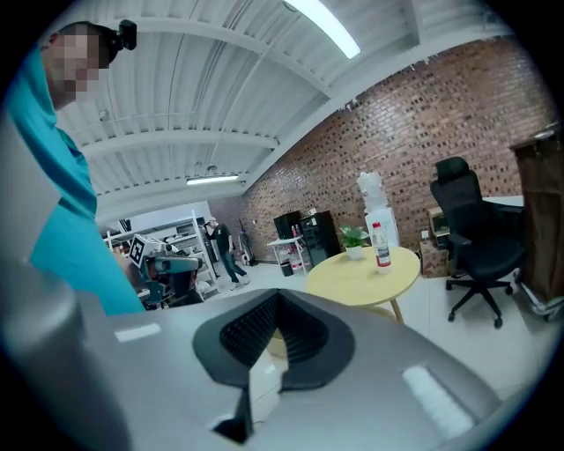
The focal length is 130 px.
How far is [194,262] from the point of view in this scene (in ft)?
0.788
